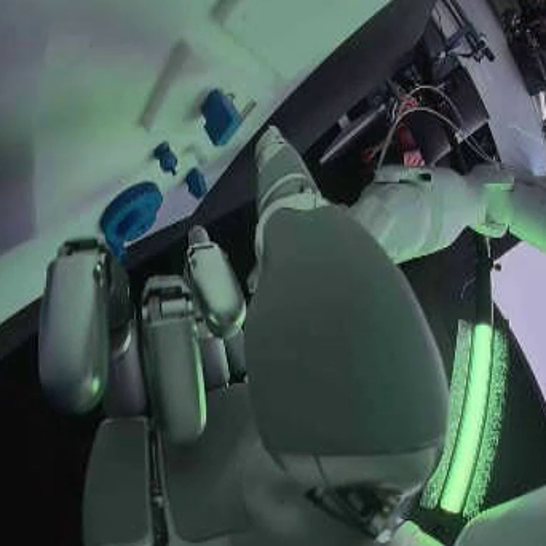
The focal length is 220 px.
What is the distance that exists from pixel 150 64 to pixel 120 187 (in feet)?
0.293

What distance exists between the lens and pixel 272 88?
6.72 inches

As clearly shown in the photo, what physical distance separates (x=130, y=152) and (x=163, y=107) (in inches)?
1.51

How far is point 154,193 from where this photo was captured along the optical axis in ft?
0.538

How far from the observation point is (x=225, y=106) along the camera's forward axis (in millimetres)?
115

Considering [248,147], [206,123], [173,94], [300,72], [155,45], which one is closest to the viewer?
[155,45]

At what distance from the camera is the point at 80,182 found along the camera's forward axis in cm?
9.4

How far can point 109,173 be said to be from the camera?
112 mm

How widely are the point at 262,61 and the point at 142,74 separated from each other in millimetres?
89

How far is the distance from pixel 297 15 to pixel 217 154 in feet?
0.487

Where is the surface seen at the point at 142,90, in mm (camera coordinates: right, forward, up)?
(-67, 83, 75)

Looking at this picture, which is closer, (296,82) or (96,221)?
(96,221)

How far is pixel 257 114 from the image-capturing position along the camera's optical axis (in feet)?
0.651

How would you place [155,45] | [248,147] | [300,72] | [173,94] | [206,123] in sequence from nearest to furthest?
[155,45], [173,94], [206,123], [300,72], [248,147]

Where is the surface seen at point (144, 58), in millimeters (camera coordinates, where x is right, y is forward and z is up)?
(-59, 68, 79)

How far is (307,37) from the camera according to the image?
0.126 metres

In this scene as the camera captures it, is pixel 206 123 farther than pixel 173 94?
Yes

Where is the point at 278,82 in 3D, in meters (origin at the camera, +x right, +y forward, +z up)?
(0.006, 0.167, 0.139)

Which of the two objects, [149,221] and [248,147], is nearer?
[149,221]

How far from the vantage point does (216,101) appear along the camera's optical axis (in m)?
0.116

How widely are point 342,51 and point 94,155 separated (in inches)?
9.91

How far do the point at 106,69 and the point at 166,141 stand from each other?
80mm

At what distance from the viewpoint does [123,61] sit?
0.200 feet
